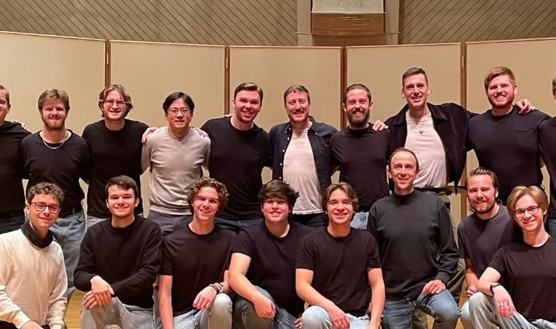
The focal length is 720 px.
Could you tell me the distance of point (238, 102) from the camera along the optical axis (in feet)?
13.1

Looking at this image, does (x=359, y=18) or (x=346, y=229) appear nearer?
(x=346, y=229)

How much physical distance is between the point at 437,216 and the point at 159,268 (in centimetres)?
143

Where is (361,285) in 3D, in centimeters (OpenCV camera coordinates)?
(40, 58, 340)

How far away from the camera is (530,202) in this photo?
3213mm

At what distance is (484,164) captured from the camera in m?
3.98

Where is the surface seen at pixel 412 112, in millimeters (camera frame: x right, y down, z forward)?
(761, -291, 4091)

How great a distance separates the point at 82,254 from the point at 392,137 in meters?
1.80

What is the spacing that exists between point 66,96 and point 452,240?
85.6 inches

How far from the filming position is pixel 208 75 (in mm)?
6239

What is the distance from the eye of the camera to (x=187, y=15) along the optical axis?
7520 millimetres

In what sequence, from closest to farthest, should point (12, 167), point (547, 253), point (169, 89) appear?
1. point (547, 253)
2. point (12, 167)
3. point (169, 89)

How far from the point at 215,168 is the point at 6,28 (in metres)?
4.44

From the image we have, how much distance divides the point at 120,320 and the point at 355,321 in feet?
3.67

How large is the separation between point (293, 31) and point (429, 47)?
5.73ft

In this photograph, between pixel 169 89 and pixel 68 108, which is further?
pixel 169 89

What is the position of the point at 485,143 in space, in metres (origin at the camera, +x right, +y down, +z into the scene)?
(1.13, -0.11, 3.93)

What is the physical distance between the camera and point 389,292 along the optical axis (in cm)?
364

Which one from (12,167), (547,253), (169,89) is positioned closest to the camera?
(547,253)

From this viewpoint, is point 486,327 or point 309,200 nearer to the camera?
point 486,327

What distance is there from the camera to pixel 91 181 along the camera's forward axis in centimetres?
405

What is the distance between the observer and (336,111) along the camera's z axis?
630 centimetres

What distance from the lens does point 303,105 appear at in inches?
157
